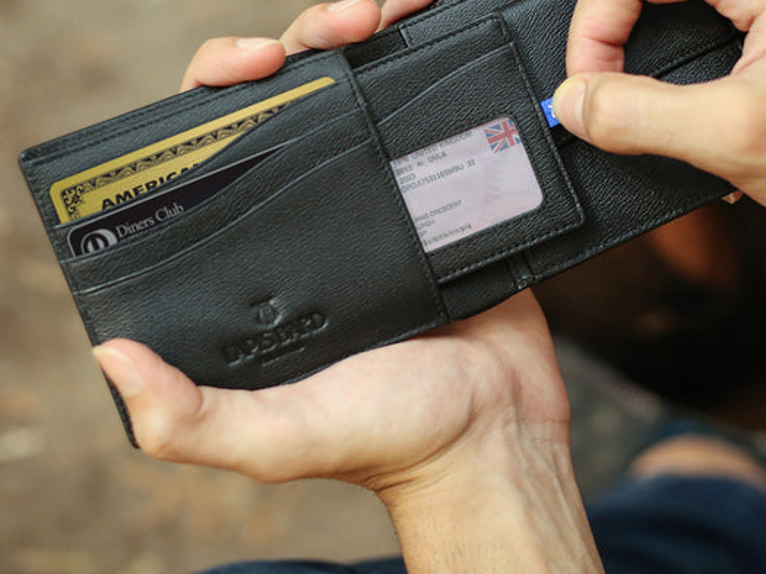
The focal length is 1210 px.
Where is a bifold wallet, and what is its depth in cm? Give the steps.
Pixel: (366, 183)
Edge pixels: (73, 282), (734, 54)
Size in pixels = √((734 - 73)² + (282 - 54)²) = 699 px
Real size ≈ 19.5 cm
Distance = focal length · real size / size in pixels = 1210 · 19.5 / 699 = 33.8 cm
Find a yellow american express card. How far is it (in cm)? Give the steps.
Pixel: (162, 158)
Edge pixels: (54, 208), (332, 79)
Size in pixels = √((332 - 54)² + (208 - 79)²) = 306 px
Real size ≈ 8.4 cm
Distance = focal length · real size / size in pixels = 1210 · 8.4 / 306 = 33.2 cm
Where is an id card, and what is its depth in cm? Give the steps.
Pixel: (468, 183)
Edge pixels: (408, 208), (528, 158)
Size in pixels = √((528 - 408)² + (208 - 158)²) = 130 px
Real size ≈ 3.7 cm
Distance = focal length · real size / size in pixels = 1210 · 3.7 / 130 = 34.4 cm
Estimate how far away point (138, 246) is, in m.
0.326
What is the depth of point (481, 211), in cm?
34.2
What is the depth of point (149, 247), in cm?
32.6
